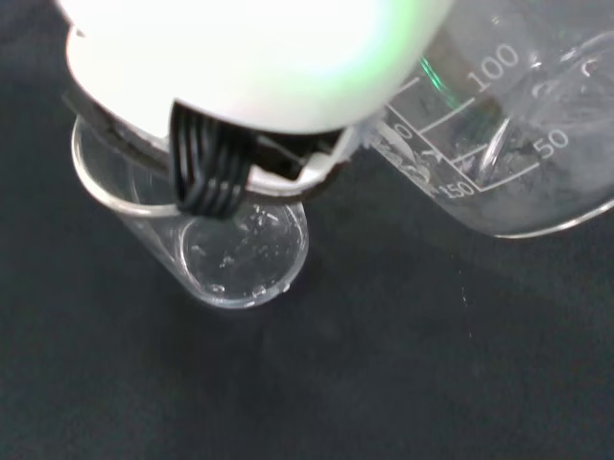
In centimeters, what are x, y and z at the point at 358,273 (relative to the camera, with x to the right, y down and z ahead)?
(2.2, 2.0, 26.7)

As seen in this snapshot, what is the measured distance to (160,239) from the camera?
0.286m

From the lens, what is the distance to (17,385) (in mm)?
264

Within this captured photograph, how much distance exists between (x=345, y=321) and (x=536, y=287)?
83 millimetres

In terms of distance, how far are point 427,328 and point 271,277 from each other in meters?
0.074

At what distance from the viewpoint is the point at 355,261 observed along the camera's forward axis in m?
0.270

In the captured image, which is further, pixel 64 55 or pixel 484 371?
pixel 64 55

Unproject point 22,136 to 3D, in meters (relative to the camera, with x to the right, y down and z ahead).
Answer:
(-0.158, -0.052, 0.326)

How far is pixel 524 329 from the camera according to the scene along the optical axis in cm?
24.8

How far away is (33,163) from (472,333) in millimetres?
241

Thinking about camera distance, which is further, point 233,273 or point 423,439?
point 233,273

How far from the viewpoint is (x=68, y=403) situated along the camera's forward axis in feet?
0.844

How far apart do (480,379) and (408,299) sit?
44 millimetres

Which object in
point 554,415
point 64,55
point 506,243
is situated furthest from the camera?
point 64,55

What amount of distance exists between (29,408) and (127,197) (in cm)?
10.7

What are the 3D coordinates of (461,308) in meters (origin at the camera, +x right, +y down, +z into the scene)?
(0.066, 0.034, 0.255)

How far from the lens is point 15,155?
1.052 feet

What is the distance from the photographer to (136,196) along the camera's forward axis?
0.982ft

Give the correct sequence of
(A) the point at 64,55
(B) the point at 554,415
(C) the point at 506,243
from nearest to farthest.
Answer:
(B) the point at 554,415 < (C) the point at 506,243 < (A) the point at 64,55

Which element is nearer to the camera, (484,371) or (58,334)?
(484,371)

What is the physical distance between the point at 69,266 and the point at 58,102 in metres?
0.105

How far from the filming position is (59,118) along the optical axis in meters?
0.328

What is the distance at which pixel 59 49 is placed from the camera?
0.352m
